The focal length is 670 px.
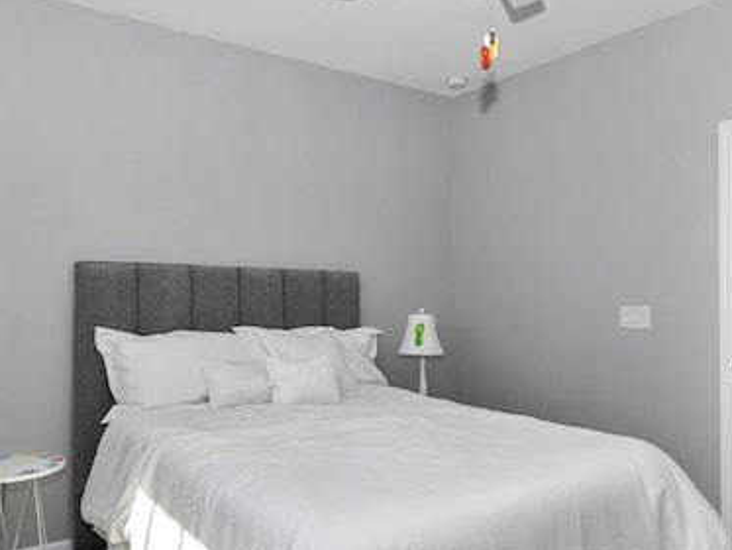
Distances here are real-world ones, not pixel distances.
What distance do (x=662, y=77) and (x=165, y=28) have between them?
8.63 feet

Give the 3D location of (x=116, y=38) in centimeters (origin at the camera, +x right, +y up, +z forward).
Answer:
(-127, 120, 345)

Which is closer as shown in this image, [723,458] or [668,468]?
[668,468]

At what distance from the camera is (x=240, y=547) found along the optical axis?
180 centimetres

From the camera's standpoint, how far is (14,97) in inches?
125

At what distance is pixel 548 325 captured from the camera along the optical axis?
4.13 metres

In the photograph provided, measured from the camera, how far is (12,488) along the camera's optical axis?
3.11 metres

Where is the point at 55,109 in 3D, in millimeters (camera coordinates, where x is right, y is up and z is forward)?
(-1502, 801, 3266)

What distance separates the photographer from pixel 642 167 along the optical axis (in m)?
3.64

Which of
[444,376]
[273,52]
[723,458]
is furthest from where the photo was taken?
[444,376]

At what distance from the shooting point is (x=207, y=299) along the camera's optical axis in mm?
3609

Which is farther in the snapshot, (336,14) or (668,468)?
(336,14)

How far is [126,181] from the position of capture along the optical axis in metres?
3.46

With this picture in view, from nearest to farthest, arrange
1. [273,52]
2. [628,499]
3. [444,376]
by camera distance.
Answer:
[628,499]
[273,52]
[444,376]

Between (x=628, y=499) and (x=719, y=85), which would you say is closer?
(x=628, y=499)

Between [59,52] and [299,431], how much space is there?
2.20 meters

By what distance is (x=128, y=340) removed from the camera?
3176 millimetres

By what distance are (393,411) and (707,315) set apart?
165cm

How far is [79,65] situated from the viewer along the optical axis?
11.0ft

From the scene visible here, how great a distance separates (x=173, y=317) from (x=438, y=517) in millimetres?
2160

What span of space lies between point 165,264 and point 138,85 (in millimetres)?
938

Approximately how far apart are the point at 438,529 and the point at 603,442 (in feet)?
3.03

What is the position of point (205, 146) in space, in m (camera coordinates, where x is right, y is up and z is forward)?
(-0.89, 0.71, 3.73)
